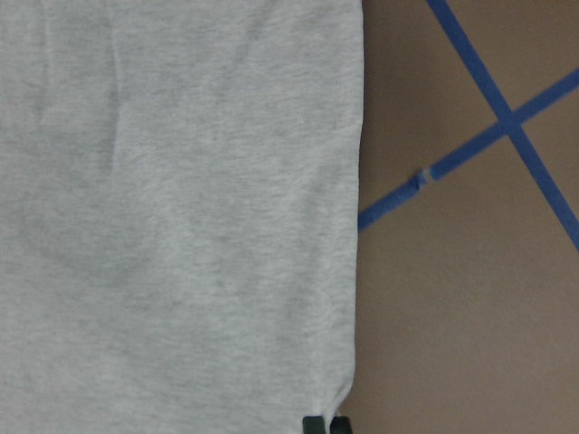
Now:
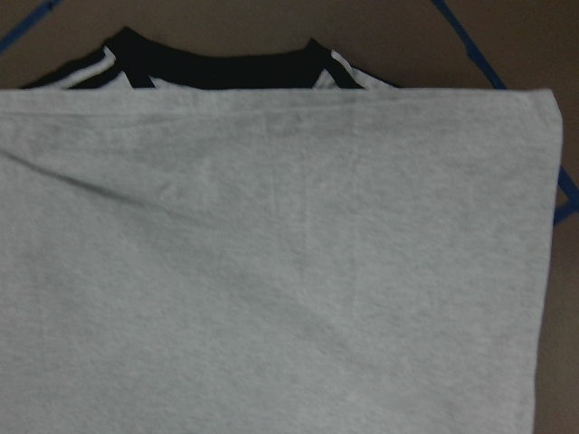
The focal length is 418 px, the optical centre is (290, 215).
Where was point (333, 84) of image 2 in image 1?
out of view
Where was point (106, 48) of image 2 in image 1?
out of view
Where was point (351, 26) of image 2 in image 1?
out of view
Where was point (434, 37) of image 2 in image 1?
out of view
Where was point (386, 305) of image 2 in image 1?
[268, 249]
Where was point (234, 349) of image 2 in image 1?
[61, 313]
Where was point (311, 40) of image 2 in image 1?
out of view
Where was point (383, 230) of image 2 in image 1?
[264, 150]
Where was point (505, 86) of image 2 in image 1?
out of view
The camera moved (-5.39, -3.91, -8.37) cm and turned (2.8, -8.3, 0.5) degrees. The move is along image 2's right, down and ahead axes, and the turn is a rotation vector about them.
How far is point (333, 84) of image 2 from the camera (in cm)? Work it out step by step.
Same point in image 1: out of view, so can't triangulate
Depth by eye ≈ 34.4 cm
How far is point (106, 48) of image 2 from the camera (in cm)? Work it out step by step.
Same point in image 1: out of view, so can't triangulate
Depth by eye ≈ 36.3 cm
